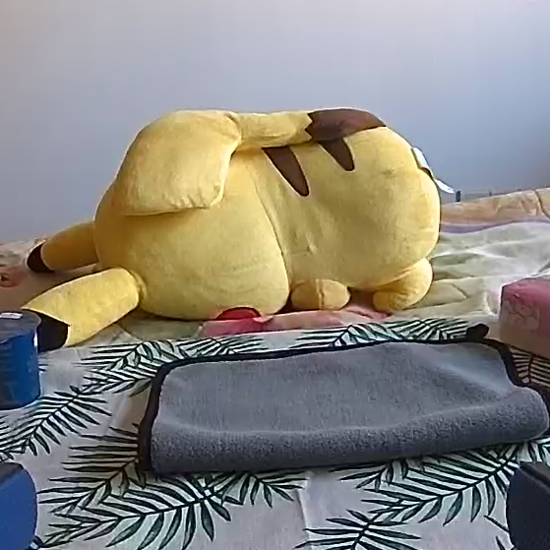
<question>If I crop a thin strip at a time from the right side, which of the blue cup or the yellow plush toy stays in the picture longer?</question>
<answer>the blue cup</answer>
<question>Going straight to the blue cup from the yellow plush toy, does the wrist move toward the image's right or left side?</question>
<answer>left</answer>
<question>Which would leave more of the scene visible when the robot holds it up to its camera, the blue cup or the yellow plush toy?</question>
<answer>the blue cup</answer>
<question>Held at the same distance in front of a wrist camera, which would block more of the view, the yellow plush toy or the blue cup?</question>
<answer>the yellow plush toy</answer>
